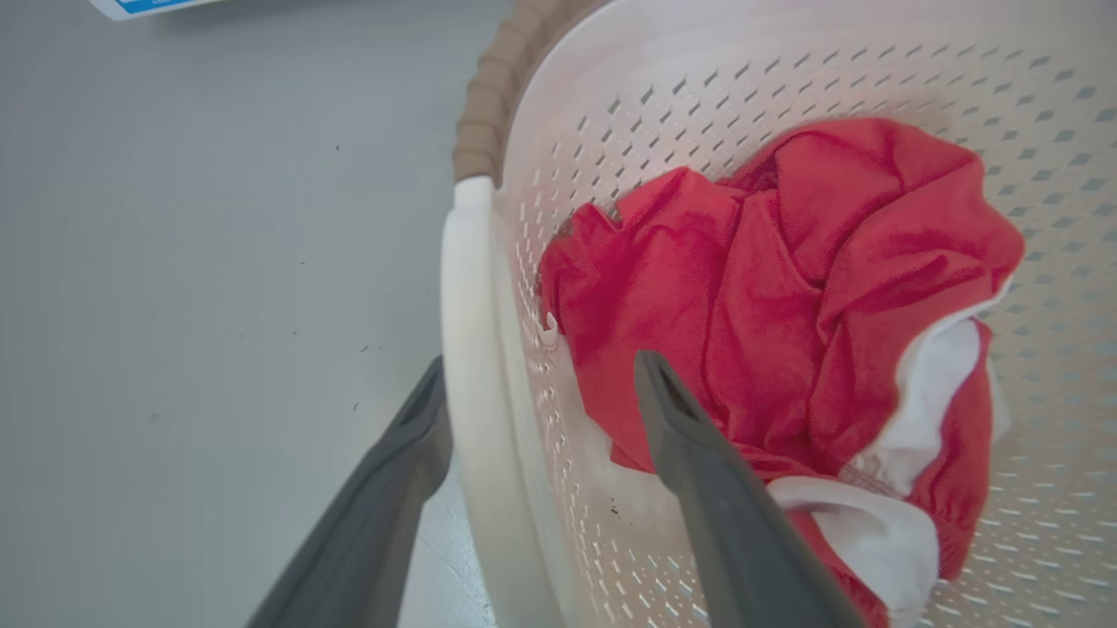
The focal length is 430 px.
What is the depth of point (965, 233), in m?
0.15
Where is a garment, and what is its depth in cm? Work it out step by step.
Location: (805, 276)
Edges: (623, 198), (991, 432)
Span in pixels = √((991 − 623)² + (432 − 198)²) = 436 px
Real span ≈ 15.9 cm
Depth = focal length × real span / span in pixels = 430 × 15.9 / 436 = 15.7 cm
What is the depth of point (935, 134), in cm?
18.2
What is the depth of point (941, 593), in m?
0.15
